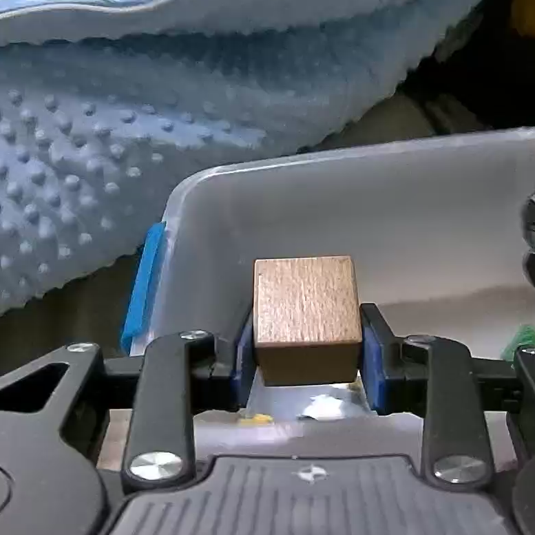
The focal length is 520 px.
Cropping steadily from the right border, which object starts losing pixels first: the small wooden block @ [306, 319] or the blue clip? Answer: the small wooden block
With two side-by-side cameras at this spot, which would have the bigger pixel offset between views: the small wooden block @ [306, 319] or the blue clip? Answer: the small wooden block
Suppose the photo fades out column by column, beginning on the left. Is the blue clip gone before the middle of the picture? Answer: yes
